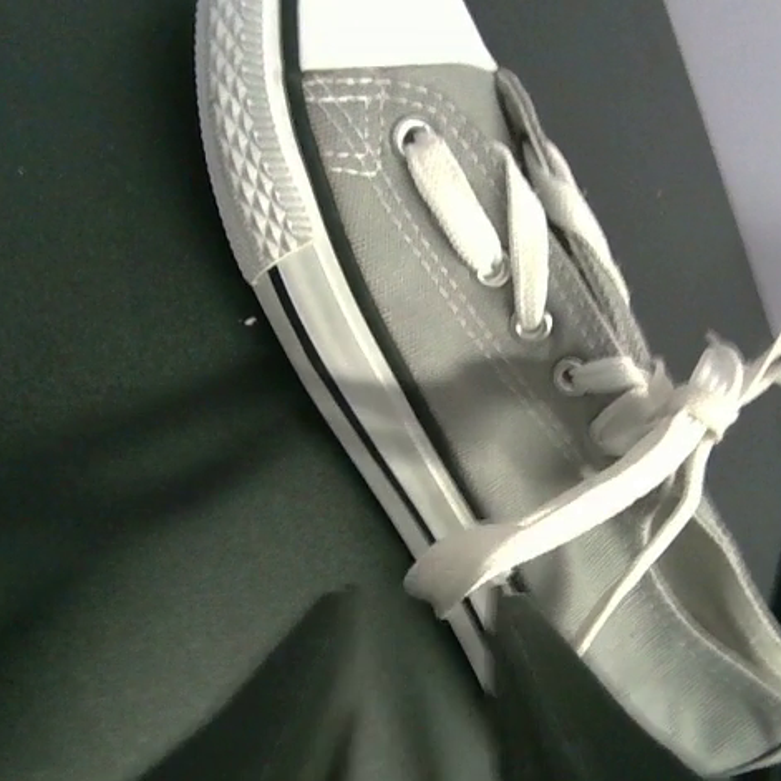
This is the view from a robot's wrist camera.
In the wrist view, how should the gripper be shifted to sit in line with the sneaker at x=420, y=244 in cm? Digits only. Use signs: + is left and down. -> [0.1, -4.1]
What lateral offset do the fingertips have to make up to be aligned with the sole at x=264, y=166 in cm? Digits only. Count left as positive. -> 3.2
Distance the end effector must still advance to draw level with the sneaker at x=420, y=244 in cm? Digits only. -> 7.1
How far must I push the gripper forward so the fingertips line up with the sole at x=264, y=166 in cm? Digits only. -> 6.5
